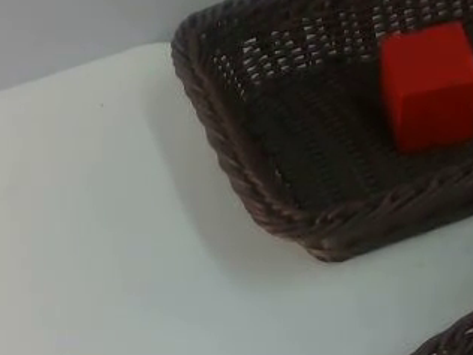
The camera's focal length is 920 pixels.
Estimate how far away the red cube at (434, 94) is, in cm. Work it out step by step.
True size ≈ 6.8 cm
Opposite edges: (421, 32), (445, 145)
Size in pixels = sqrt((445 - 421)^2 + (145 - 32)^2) = 116 px
Depth = focal length * true size / size in pixels = 920 * 6.8 / 116 = 53.9 cm
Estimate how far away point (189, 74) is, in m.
0.535
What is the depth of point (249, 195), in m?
0.480
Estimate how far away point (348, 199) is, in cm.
54.9
